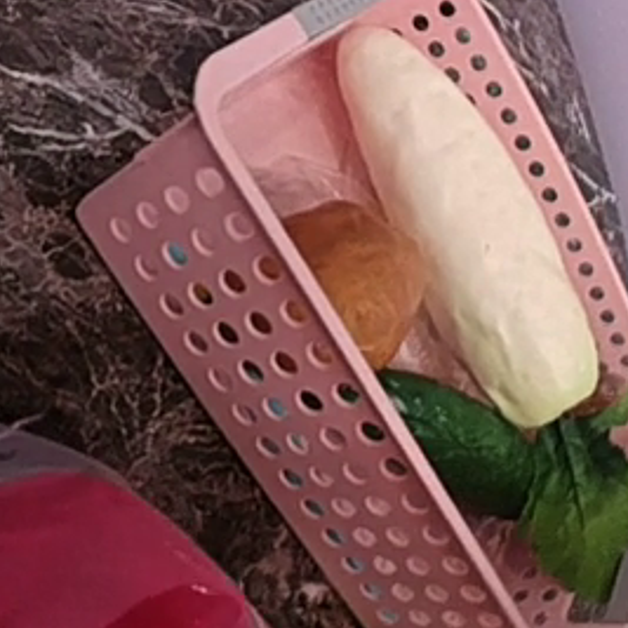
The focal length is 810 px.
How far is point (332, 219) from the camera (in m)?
0.286
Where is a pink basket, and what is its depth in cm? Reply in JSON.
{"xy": [455, 598], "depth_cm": 26.0}
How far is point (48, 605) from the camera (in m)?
0.128
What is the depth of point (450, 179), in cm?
32.7
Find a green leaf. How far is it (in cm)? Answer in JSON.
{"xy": [579, 523], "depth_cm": 35.0}
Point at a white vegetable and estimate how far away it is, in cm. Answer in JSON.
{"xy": [506, 309], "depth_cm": 32.9}
